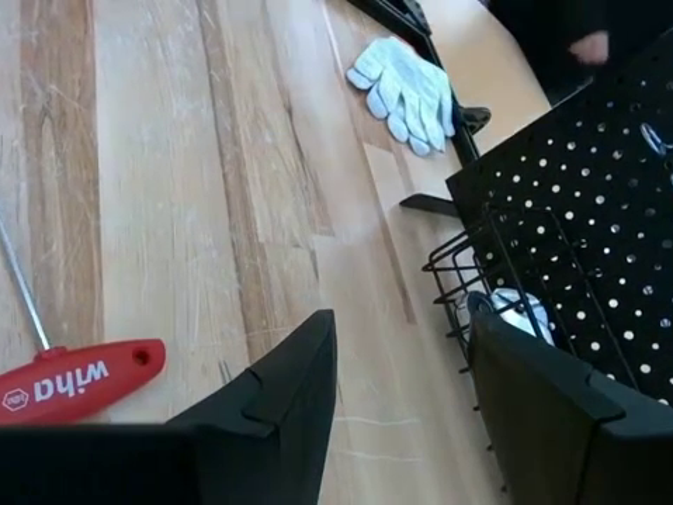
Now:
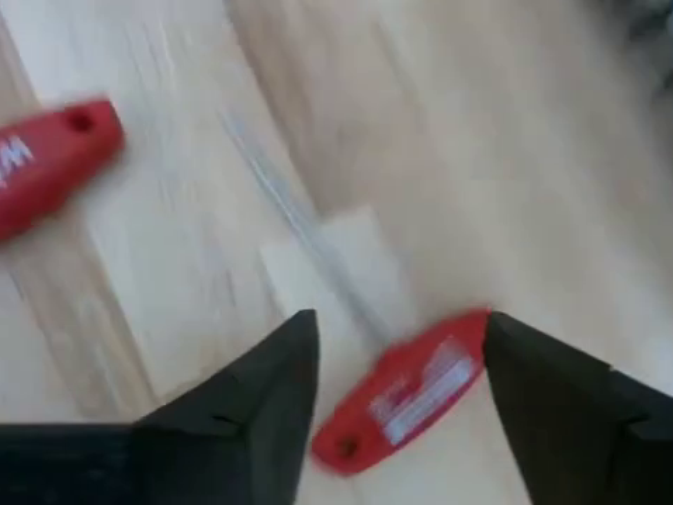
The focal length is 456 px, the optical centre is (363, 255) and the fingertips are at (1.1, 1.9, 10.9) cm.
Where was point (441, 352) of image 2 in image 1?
out of view
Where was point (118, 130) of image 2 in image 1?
[163, 367]
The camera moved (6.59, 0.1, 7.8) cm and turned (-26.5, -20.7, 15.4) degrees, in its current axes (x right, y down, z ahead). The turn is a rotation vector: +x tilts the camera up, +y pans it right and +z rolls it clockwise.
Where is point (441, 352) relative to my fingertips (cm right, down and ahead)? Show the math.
Same point in image 1: out of view, so can't triangulate
Depth ~ 15.1 cm
Right of the camera = (x - centre x) * depth / focal length = (441 - 363) * 15.1 / 456 = 2.6 cm
Down from the camera = (y - centre y) * depth / focal length = (352 - 255) * 15.1 / 456 = 3.2 cm
From the fingertips = (right, down, depth) - fingertips = (2.6, 3.2, 15.1) - (1.1, 1.9, 10.9) = (1.5, 1.3, 4.2) cm
Would the fingertips close on that exact spot? no
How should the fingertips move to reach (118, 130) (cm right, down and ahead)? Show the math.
Same point in image 1: (163, 367)
Lens distortion: small
Corrected for the turn = (163, 367) rotated by (26.5, 20.7, -15.4) degrees = (347, 176)
Parallax in x = 347 - 118 = 229 px
Pixels from centre = 347 - 363 = -16 px
Depth = (focal length * move right - pixels from centre * move ahead) / parallax = (456 * 6.59 - (-16) * 7.8) / 229 = (3005.04 - (-124.8)) / 229 = 3129.84 / 229 = 13.7 cm
Right of the camera = (x - centre x) * depth / focal length = (118 - 363) * 13.7 / 456 = -7.4 cm
Down from the camera = (y - centre y) * depth / focal length = (130 - 255) * 13.7 / 456 = -3.8 cm
From the fingertips = (right, down, depth) - fingertips = (-7.4, -3.8, 13.7) - (1.1, 1.9, 10.9) = (-8.5, -5.7, 2.8) cm
Would the fingertips close on that exact spot? no
